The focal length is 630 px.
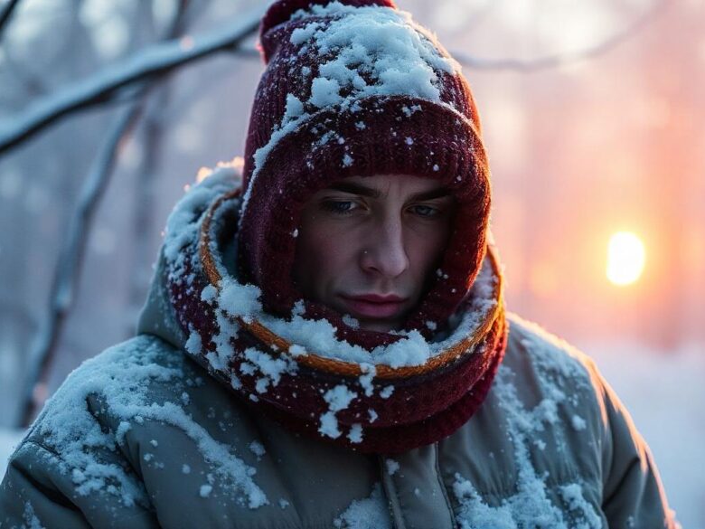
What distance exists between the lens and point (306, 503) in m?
1.29

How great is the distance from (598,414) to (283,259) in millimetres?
964

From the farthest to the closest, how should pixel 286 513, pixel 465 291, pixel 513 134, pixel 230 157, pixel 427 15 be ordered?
1. pixel 513 134
2. pixel 230 157
3. pixel 427 15
4. pixel 465 291
5. pixel 286 513

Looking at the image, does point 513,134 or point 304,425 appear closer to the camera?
point 304,425

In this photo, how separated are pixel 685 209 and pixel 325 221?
1414 centimetres

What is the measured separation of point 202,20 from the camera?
12.7 metres

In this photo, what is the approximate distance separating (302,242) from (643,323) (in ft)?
53.1

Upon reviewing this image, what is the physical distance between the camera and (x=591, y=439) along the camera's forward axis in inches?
63.2

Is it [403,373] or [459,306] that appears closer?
[403,373]

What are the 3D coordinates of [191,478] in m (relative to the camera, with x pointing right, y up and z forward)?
(-0.31, -0.41, 1.24)

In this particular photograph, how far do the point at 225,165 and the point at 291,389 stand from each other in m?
0.79

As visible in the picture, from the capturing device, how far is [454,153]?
1315mm

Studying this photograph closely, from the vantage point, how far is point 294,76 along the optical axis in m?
1.39

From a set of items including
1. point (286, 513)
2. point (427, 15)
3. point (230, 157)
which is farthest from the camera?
point (230, 157)

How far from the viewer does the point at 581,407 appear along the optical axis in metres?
1.66

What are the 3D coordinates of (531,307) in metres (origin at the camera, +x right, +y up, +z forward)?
(5.91, -1.40, 20.75)

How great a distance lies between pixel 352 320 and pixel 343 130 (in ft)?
1.39

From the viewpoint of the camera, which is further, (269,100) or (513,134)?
(513,134)

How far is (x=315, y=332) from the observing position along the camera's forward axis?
1.31 metres

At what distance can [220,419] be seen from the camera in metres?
1.36

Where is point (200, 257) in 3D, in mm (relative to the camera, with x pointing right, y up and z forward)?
(-338, 16, 1420)

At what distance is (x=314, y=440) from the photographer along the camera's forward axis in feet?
4.52

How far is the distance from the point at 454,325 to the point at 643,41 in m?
14.5
